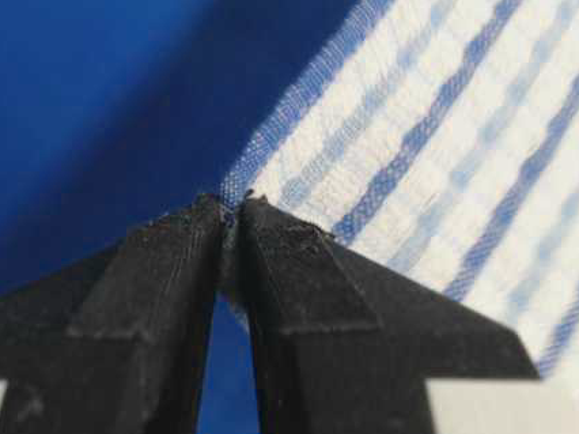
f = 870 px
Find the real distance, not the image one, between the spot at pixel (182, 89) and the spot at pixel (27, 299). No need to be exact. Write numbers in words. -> twelve centimetres
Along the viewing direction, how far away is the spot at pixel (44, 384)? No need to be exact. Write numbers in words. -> eight centimetres
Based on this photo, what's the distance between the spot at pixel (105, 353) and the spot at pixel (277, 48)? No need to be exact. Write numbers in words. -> fifteen centimetres
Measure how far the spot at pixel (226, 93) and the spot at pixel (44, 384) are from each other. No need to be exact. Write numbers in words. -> fifteen centimetres
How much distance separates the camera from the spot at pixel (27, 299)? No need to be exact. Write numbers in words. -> ten centimetres
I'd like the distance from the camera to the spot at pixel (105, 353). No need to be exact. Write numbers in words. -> eight centimetres
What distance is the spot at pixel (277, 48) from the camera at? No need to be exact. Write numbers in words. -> twenty-two centimetres
